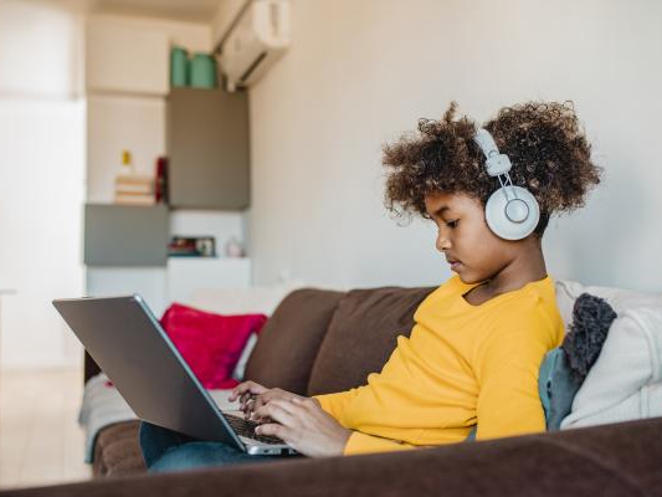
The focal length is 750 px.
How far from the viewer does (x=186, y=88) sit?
488cm

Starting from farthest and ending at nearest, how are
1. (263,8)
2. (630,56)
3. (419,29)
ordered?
(263,8)
(419,29)
(630,56)

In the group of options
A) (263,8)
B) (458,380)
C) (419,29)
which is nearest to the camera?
(458,380)

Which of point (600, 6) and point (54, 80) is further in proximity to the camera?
point (54, 80)

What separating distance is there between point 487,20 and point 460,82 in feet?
0.63

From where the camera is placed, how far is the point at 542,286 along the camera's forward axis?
3.79 ft

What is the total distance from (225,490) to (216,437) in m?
0.56

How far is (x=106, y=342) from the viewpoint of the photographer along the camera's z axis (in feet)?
3.98

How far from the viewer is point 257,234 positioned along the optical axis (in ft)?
15.2

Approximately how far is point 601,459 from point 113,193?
16.2ft

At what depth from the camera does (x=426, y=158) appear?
125 cm

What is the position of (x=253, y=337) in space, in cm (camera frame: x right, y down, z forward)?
(-30, 35, 294)

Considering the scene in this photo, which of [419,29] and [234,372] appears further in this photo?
[234,372]

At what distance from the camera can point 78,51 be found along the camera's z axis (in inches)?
224

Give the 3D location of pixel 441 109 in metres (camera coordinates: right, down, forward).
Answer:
(0.32, -0.40, 2.15)

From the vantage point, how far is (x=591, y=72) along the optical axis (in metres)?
1.52

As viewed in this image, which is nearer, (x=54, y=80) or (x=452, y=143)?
(x=452, y=143)

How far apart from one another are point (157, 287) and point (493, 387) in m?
4.32

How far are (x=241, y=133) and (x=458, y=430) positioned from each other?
12.9ft

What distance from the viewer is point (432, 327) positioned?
4.09 ft

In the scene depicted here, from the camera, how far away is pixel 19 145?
21.7 ft

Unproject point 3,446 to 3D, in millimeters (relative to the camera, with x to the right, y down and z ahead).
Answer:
(-1568, 947, 3617)

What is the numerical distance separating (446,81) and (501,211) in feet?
3.58
